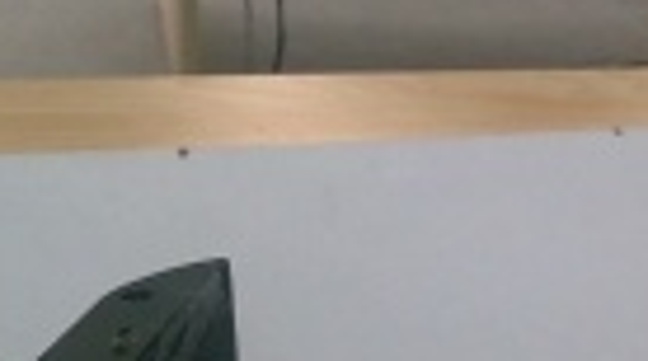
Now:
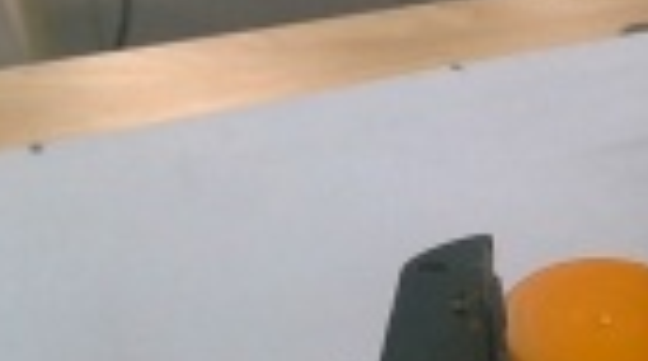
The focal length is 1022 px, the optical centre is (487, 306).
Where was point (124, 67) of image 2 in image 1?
[279, 91]
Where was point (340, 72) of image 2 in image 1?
[495, 123]
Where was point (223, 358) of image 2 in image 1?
out of view
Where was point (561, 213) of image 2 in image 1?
out of view
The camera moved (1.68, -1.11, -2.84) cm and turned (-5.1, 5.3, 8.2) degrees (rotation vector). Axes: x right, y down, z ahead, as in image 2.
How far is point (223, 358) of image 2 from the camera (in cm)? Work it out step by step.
Same point in image 1: out of view, so can't triangulate
Depth: about 34.4 cm
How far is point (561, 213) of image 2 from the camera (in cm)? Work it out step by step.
Same point in image 1: out of view, so can't triangulate
Depth: about 42.5 cm
